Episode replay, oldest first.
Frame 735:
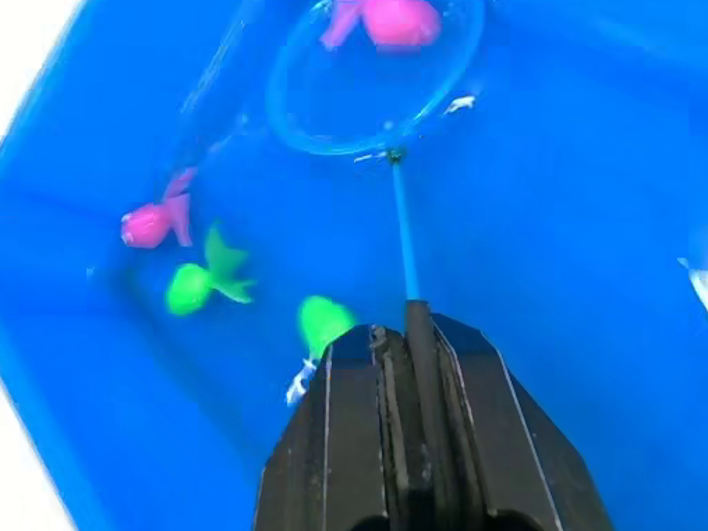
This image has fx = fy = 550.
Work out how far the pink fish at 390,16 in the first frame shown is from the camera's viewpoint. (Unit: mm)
173 mm
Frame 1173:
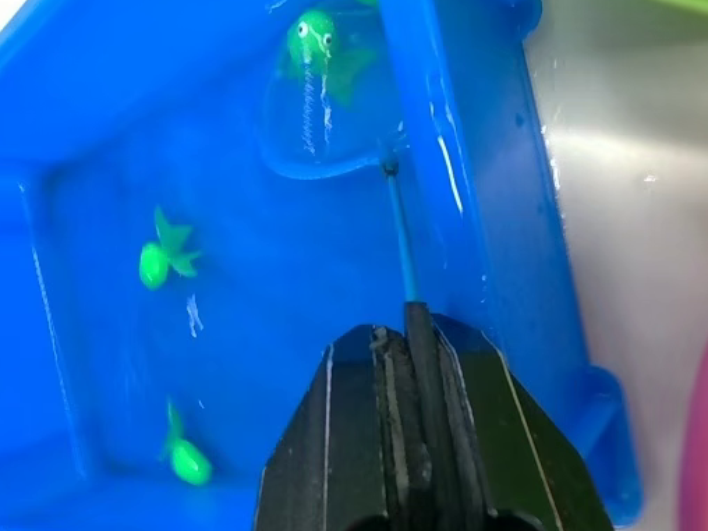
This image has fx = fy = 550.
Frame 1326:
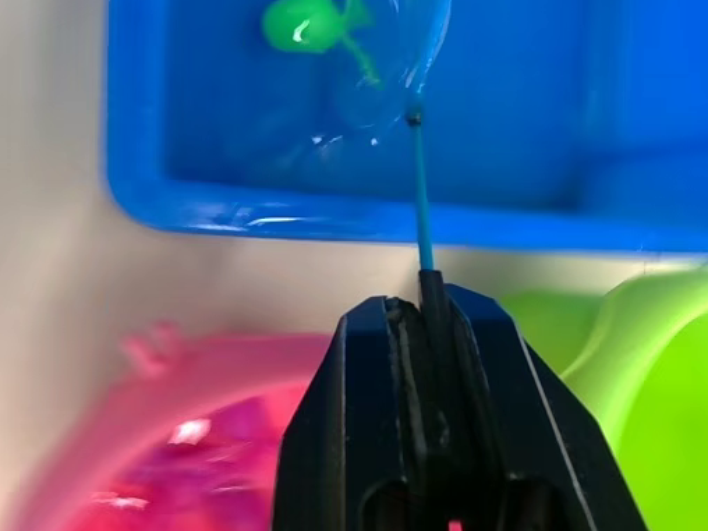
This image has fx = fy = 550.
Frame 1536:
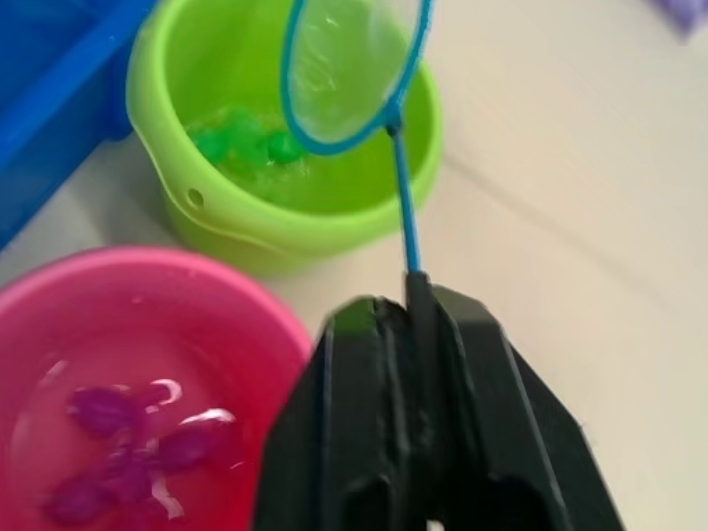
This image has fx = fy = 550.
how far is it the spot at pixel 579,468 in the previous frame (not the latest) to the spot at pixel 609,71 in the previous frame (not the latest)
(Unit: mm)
209 mm
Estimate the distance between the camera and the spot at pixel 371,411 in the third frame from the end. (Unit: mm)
64 mm
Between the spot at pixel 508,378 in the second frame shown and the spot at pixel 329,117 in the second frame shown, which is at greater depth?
the spot at pixel 329,117 in the second frame shown
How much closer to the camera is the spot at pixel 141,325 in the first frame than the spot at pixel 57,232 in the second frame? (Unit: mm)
85 mm
